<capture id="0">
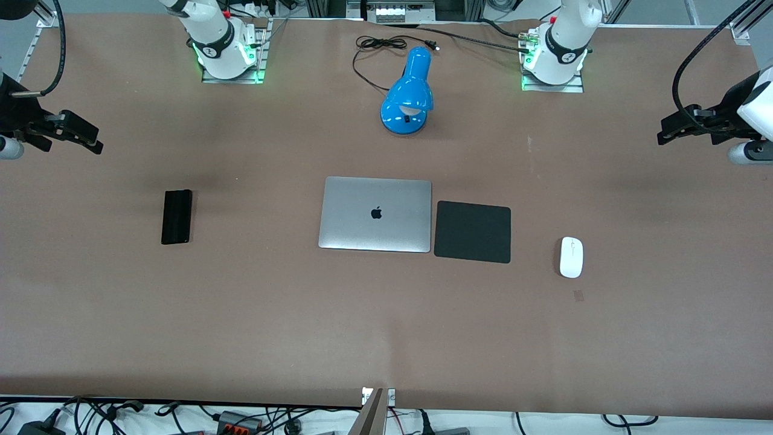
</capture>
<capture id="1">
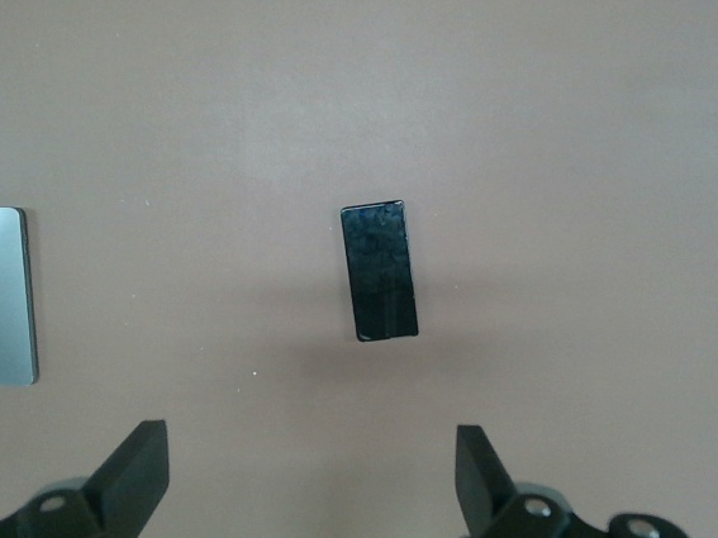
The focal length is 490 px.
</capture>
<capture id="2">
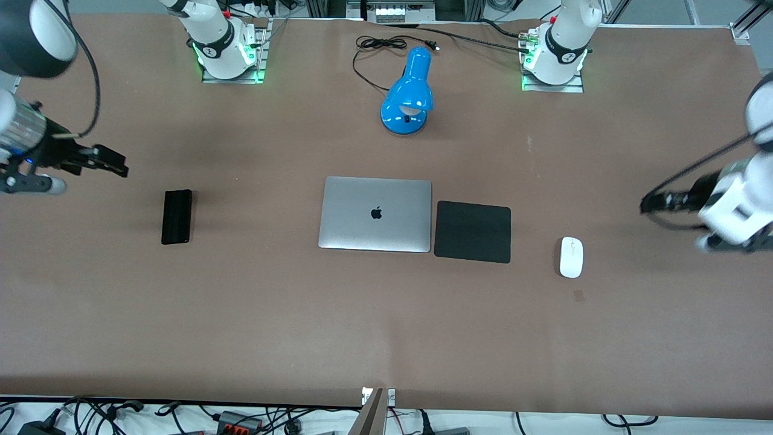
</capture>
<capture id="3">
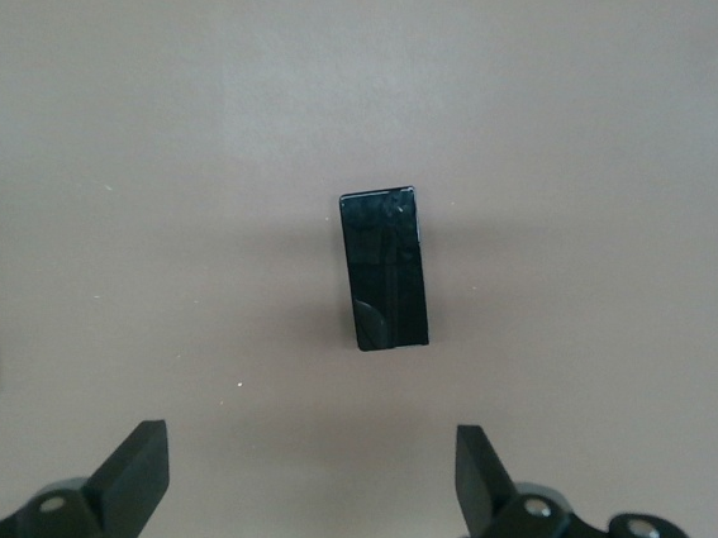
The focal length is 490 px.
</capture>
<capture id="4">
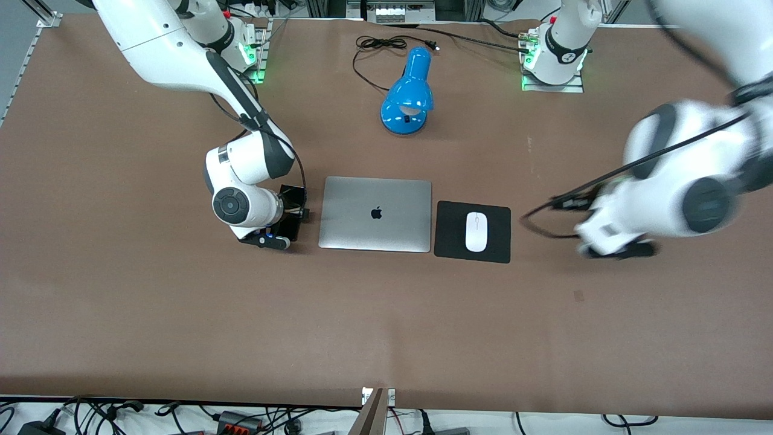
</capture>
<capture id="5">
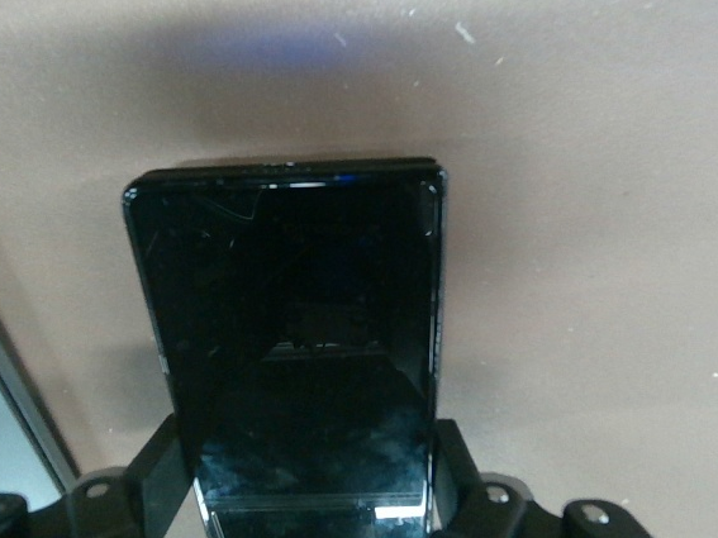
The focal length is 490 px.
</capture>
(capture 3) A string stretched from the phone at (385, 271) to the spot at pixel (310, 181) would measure 11.1 cm.
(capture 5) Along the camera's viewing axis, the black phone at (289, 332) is 11.4 cm out.
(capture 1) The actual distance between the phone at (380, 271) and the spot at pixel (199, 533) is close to 40.3 cm.
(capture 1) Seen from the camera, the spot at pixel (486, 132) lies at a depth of 54.2 cm.
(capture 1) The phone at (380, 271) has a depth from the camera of 55.9 cm.
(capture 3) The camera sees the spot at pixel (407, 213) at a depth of 46.0 cm.
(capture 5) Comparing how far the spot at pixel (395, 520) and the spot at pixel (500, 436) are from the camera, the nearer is the spot at pixel (395, 520).
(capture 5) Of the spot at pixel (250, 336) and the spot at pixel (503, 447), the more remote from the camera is the spot at pixel (503, 447).
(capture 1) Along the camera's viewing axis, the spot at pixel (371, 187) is 55.1 cm out.
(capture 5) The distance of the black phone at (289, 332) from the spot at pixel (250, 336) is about 0.9 cm.
